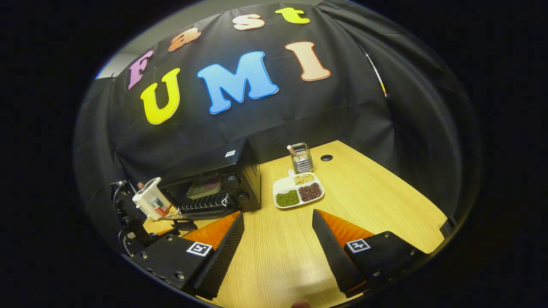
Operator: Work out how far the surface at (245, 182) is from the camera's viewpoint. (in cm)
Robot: Around 37.1 centimeters.
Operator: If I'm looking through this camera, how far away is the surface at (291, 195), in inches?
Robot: It's 16.7 inches away.
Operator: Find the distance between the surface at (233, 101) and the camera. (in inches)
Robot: Around 23.3 inches.
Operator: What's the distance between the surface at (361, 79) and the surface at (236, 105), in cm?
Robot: About 71.7 centimeters, straight-line.
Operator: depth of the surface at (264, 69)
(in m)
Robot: That's 0.536 meters.
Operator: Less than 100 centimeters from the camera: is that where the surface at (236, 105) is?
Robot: yes
